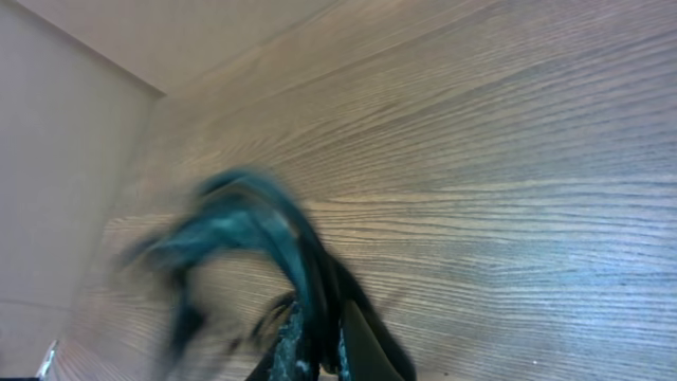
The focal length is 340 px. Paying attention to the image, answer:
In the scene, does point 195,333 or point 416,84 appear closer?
point 416,84

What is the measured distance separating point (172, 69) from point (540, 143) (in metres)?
0.883

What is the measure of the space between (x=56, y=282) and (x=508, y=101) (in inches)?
40.12

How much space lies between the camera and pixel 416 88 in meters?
0.411

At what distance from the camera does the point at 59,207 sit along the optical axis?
841 millimetres

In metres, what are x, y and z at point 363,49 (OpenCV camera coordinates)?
(0.041, -0.205, 0.502)

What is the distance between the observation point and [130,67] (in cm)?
91.7

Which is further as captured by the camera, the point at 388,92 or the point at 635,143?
the point at 388,92

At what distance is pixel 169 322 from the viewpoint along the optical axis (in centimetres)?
54.6

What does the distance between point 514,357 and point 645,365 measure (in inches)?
2.90

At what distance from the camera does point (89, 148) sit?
35.44 inches

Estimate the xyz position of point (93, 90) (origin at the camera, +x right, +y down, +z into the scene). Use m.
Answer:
(-0.649, -0.264, 0.911)

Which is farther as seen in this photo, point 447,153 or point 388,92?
point 388,92

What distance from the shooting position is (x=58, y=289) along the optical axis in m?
0.820

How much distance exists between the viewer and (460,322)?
0.284 metres

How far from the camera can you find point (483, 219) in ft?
0.997

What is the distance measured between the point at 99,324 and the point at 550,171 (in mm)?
838
